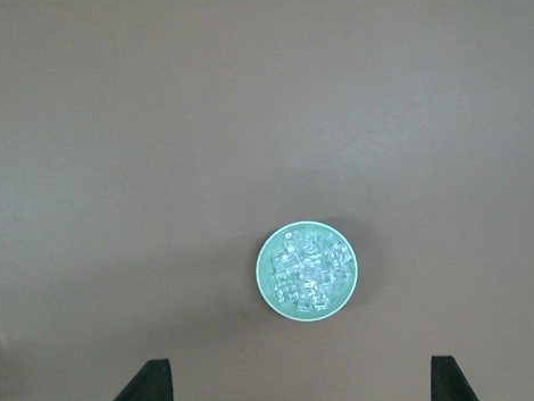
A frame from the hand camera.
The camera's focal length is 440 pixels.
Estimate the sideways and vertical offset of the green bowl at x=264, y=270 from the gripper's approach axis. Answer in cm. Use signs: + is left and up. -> [7.6, -8.0]
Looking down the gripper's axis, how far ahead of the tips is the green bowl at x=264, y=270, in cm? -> 42.9
